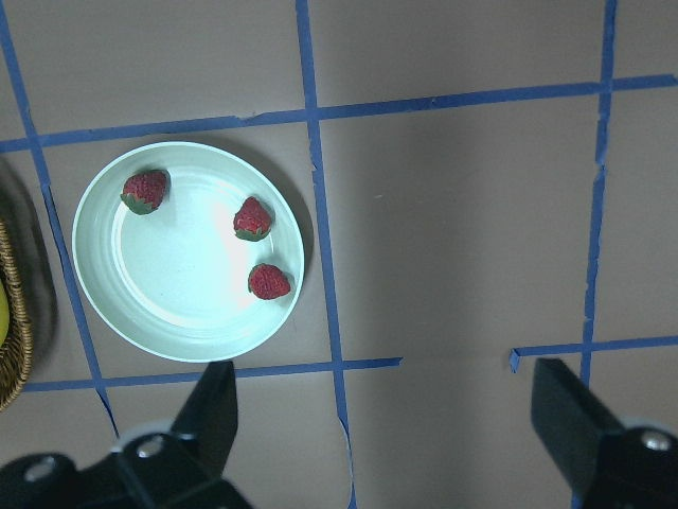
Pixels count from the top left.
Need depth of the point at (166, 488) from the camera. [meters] About 0.084 meters.
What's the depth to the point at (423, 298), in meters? About 0.455 meters.
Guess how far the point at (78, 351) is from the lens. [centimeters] Approximately 47.9 centimeters.
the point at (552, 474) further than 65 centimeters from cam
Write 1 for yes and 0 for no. 0
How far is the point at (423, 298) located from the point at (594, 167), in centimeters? Estimated: 18.3 centimeters.
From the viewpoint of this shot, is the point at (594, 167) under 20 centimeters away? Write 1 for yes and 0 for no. 0
